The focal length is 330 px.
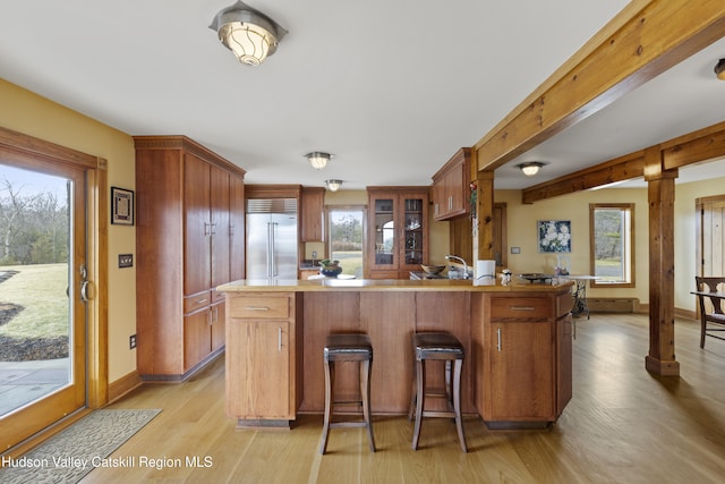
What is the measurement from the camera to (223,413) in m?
2.68

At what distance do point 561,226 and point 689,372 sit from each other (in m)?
3.37

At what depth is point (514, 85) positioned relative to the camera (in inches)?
85.4

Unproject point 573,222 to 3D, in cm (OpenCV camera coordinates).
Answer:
(408, -37, 639)

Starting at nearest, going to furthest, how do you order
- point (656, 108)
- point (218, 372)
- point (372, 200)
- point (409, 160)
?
point (656, 108)
point (218, 372)
point (409, 160)
point (372, 200)

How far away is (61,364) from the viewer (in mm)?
2586

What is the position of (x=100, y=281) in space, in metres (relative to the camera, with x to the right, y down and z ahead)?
(-2.20, 0.33, 2.78)

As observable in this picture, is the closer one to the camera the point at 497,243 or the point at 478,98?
the point at 478,98

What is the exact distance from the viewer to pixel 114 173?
2.98 metres

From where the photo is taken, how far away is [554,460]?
82.6 inches

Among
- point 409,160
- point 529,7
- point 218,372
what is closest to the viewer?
point 529,7

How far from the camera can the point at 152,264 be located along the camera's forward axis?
10.6ft

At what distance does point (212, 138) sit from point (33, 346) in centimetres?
216

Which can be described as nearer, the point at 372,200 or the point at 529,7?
the point at 529,7

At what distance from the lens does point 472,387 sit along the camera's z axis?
260 centimetres

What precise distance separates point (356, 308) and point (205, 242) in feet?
6.67

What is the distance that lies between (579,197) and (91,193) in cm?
745

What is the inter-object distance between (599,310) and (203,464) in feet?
22.8

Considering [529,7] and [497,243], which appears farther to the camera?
[497,243]

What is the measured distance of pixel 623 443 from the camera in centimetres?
227

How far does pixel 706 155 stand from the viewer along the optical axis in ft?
10.1

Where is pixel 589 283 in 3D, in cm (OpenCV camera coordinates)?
(437, 81, 637)

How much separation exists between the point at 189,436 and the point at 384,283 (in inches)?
69.2
